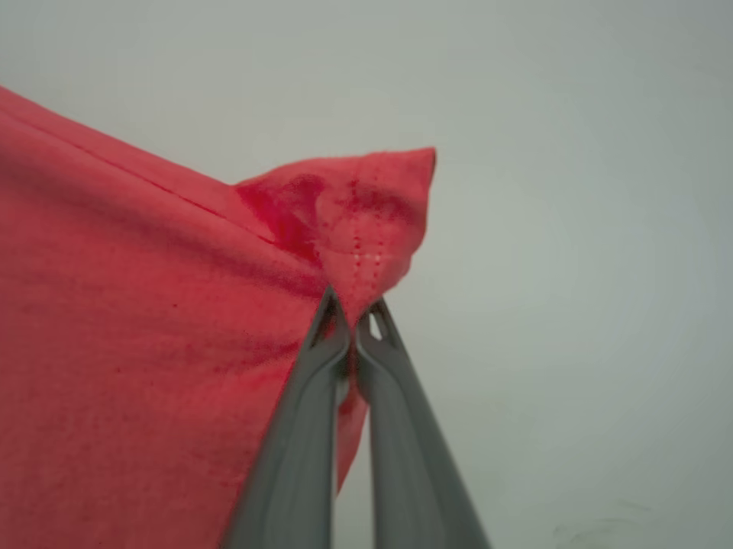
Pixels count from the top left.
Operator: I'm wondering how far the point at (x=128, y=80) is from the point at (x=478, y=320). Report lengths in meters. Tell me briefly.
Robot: My estimate is 0.339 m.
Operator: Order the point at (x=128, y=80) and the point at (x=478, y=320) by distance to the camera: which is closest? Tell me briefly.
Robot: The point at (x=128, y=80) is closer.
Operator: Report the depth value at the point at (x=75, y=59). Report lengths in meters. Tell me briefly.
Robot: Somewhere near 0.258 m.
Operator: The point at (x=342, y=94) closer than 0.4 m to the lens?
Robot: yes
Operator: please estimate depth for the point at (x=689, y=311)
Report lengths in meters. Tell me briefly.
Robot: 0.333 m or so.
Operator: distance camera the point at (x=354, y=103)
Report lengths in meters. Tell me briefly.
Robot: 0.288 m, roughly.
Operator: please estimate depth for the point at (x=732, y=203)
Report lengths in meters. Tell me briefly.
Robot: Roughly 0.296 m from the viewpoint.
